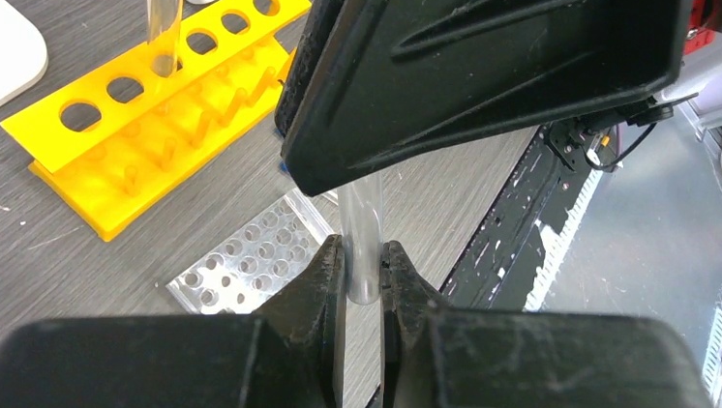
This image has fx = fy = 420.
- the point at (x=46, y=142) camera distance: 246 mm
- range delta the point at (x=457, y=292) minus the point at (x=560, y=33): 388 mm
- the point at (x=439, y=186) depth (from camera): 488 mm
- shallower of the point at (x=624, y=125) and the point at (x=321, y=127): the point at (x=321, y=127)
